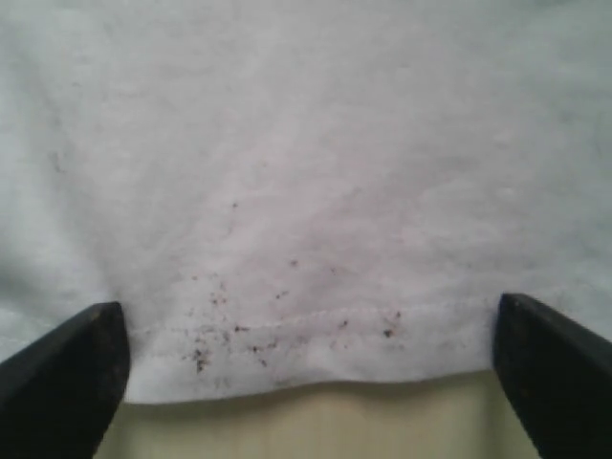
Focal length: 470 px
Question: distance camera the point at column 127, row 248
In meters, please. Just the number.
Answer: 0.115

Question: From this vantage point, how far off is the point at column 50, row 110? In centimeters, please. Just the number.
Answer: 11.5

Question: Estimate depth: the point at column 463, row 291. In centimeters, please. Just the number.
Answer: 11.9

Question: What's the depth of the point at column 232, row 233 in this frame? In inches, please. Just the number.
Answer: 4.6

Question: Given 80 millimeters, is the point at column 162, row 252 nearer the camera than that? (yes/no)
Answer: No

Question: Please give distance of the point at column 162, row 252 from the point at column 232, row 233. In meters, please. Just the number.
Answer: 0.018

